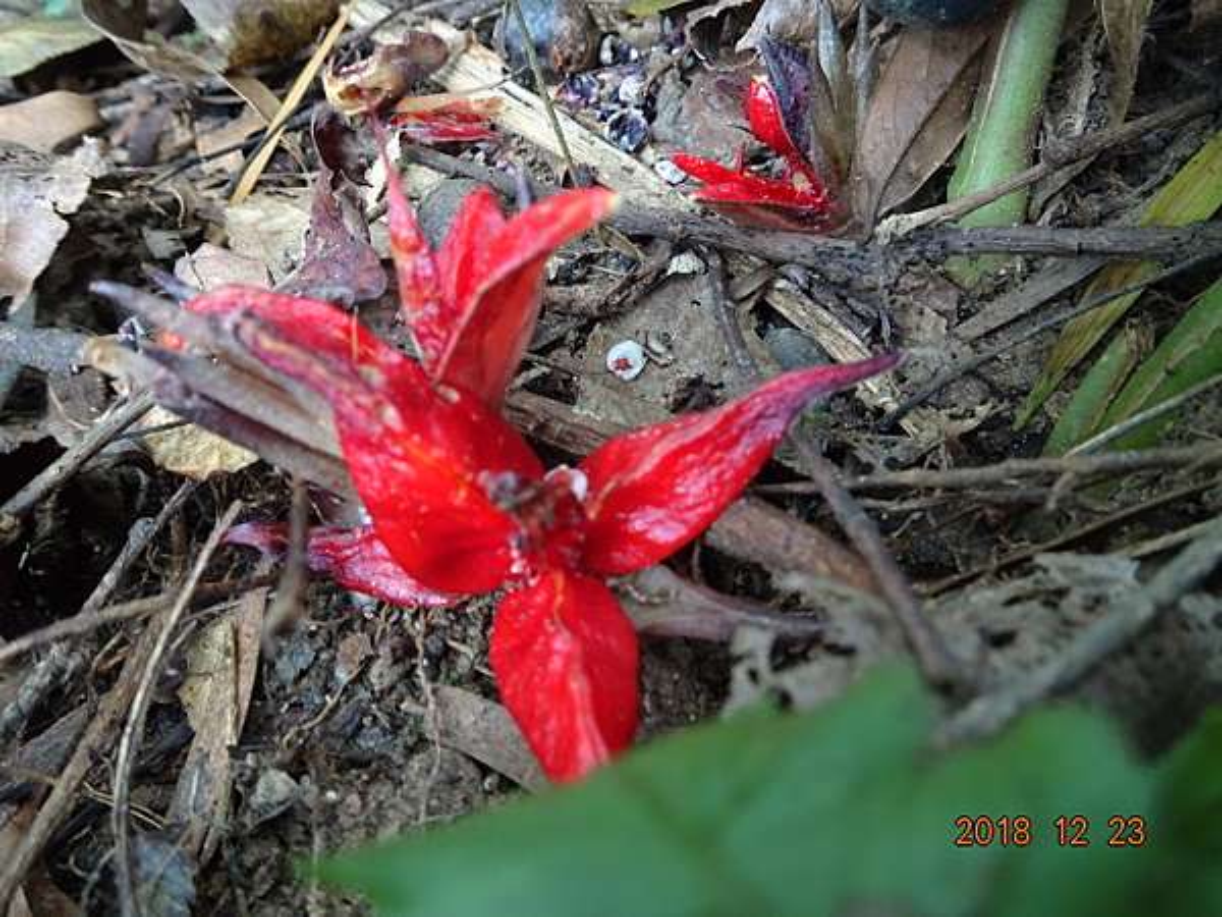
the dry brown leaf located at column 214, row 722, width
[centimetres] approximately 0.7 cm
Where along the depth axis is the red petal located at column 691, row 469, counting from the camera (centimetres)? approximately 21.2 cm
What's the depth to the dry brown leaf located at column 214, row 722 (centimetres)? approximately 24.1 cm
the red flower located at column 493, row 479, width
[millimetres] approximately 70 mm
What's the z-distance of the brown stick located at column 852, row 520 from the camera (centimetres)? approximately 20.7 cm
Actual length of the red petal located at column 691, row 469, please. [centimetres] approximately 4.3 cm
